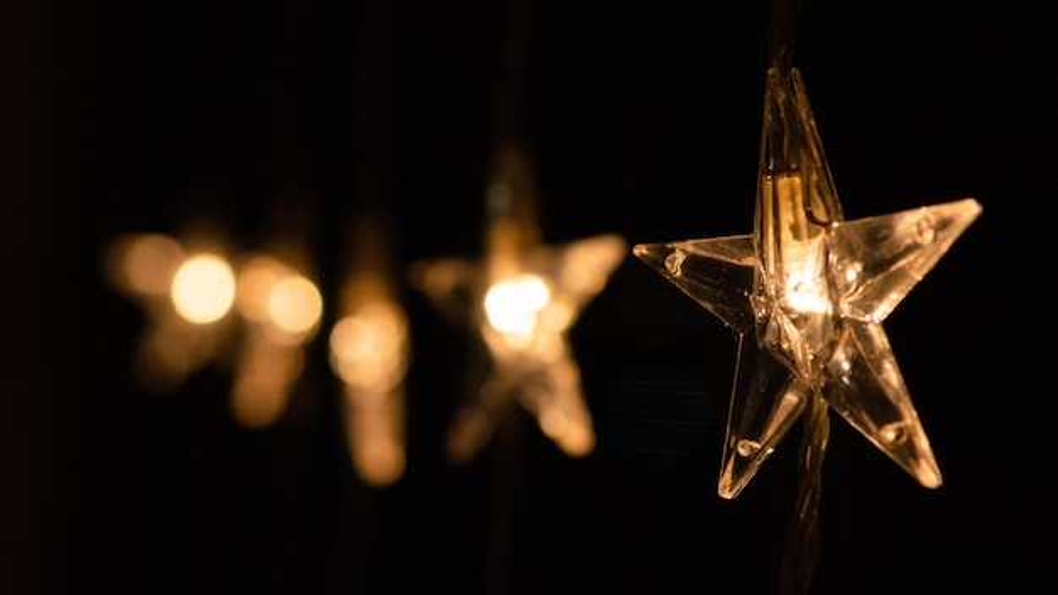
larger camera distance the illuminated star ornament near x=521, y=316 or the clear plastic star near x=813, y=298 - the illuminated star ornament
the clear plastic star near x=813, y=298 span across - 2 inches
